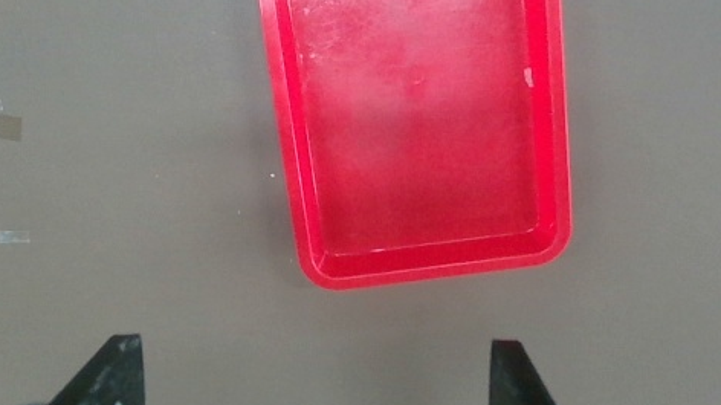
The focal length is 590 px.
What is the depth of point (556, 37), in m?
0.525
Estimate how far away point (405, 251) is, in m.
0.589
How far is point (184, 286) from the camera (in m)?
0.600
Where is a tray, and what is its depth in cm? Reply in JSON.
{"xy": [413, 31], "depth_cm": 54.9}
